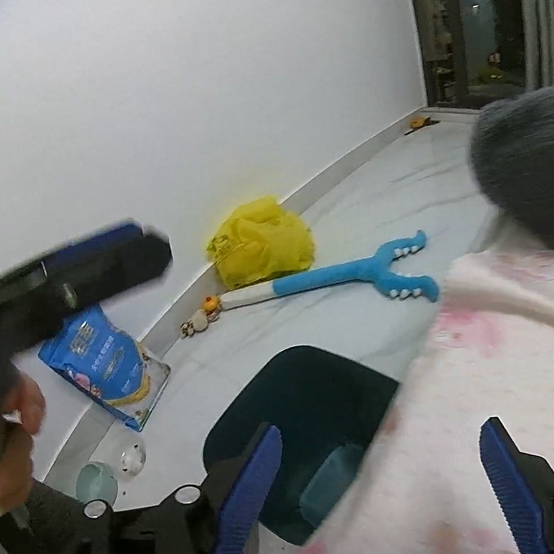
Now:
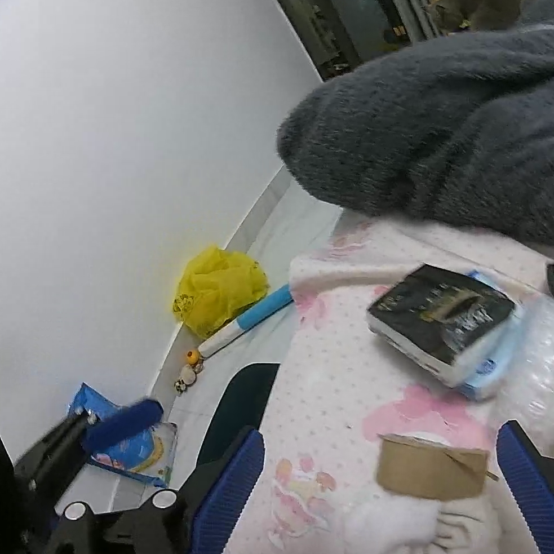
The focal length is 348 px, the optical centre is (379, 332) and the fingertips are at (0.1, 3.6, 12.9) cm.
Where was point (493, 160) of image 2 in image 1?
out of view
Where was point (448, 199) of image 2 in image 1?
out of view
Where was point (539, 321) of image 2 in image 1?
out of view
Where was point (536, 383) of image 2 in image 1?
out of view
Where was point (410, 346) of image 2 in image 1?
out of view
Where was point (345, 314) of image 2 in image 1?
[534, 354]
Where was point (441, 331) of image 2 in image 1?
out of view
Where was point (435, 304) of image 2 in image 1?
out of view
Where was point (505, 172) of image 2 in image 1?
out of view
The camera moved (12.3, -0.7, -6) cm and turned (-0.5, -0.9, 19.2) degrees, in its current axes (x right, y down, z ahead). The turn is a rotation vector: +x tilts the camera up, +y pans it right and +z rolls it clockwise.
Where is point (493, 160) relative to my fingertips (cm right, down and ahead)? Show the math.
Match in image 1: out of view, so can't triangulate
Estimated depth ~ 21.6 cm
Right of the camera ~ 8.1 cm
Down from the camera ~ -12.2 cm
From the fingertips = (right, down, depth) - fingertips = (8.1, -12.2, 21.6) - (0.1, 3.6, 12.9) = (8.0, -15.8, 8.7) cm
Between the fingers? no
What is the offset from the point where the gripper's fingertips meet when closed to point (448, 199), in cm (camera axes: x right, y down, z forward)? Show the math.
Match in image 1: out of view, so can't triangulate
Estimated depth ~ 25.5 cm
Right of the camera ~ 5.4 cm
Down from the camera ~ -10.4 cm
From the fingertips = (right, down, depth) - fingertips = (5.4, -10.4, 25.5) - (0.1, 3.6, 12.9) = (5.3, -14.0, 12.6) cm
Between the fingers? no
